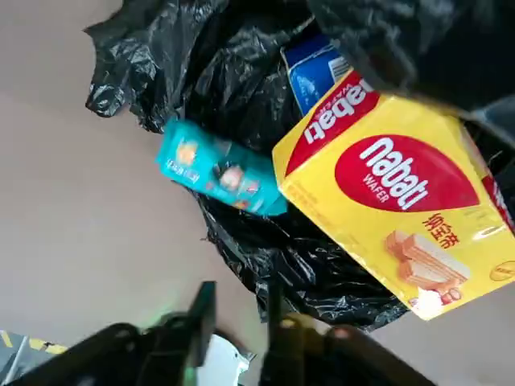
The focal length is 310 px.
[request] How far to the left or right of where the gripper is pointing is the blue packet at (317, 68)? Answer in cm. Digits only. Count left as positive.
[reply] -4.0
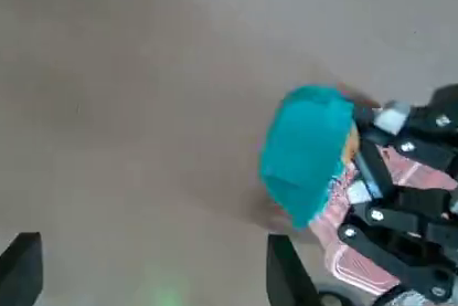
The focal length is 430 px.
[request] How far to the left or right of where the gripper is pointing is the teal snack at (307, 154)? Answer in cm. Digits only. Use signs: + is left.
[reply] -7.6
